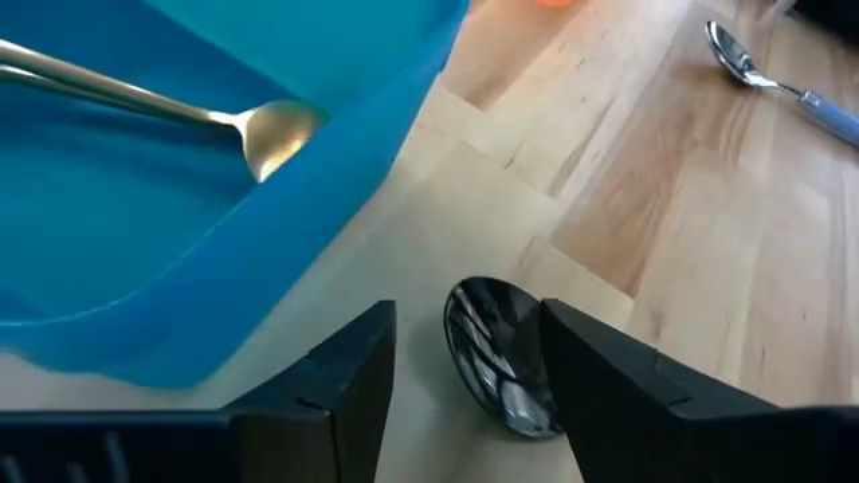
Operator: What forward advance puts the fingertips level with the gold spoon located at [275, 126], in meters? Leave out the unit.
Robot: 0.052
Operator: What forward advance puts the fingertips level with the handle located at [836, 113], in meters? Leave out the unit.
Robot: 0.179
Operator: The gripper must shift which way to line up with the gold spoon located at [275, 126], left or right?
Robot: left
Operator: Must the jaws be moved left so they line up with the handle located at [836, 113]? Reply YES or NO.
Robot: NO
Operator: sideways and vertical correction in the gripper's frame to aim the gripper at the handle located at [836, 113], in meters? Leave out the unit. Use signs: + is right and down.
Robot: (0.236, -0.041)
